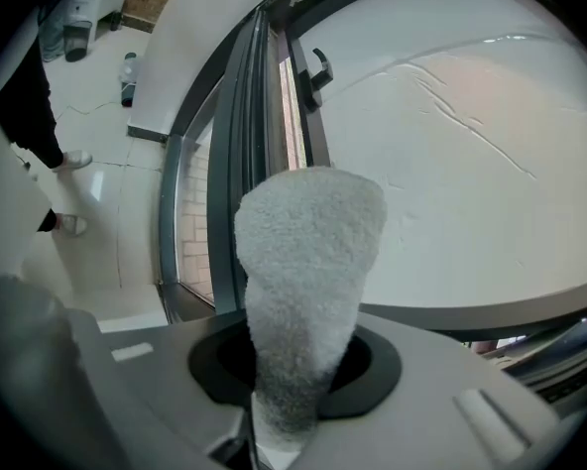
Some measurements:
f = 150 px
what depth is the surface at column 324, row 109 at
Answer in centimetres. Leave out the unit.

22.8

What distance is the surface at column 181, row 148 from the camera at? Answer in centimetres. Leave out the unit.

66.1

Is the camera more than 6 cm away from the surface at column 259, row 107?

Yes.

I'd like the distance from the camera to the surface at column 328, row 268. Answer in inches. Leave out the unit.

2.3

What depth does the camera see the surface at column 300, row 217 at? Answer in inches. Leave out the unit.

2.3

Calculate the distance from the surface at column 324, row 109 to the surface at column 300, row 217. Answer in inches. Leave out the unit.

11.3

